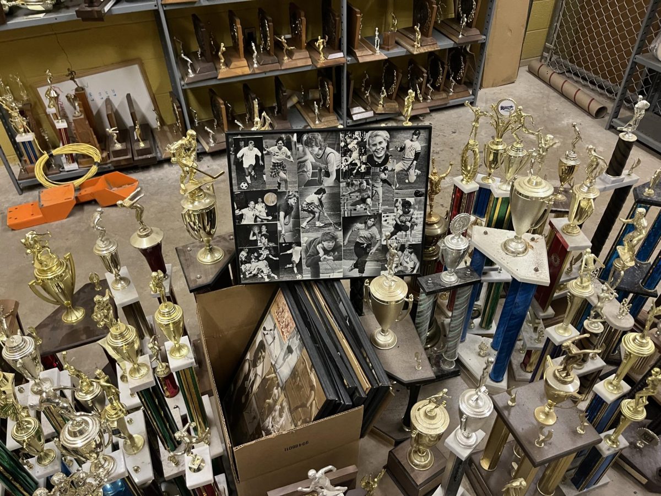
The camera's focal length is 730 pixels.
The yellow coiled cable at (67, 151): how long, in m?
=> 0.27m.
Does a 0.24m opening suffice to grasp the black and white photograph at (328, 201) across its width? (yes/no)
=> No.
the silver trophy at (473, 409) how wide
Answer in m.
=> 0.08m.
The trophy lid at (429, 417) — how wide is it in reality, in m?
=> 0.11m.
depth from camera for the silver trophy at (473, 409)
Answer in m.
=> 1.83m.
